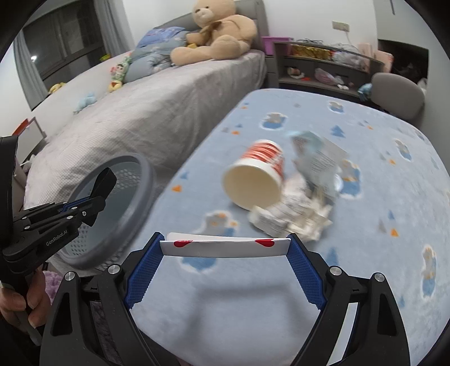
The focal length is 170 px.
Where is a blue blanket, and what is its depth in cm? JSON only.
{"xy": [365, 253], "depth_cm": 14.6}
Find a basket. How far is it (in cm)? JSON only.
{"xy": [145, 180], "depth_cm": 25.2}
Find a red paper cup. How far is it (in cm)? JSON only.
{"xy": [257, 177], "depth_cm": 18.0}
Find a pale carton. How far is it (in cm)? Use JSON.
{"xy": [317, 160], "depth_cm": 15.0}
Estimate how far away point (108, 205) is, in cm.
38.5
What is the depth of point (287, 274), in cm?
15.9
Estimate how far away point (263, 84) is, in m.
1.294
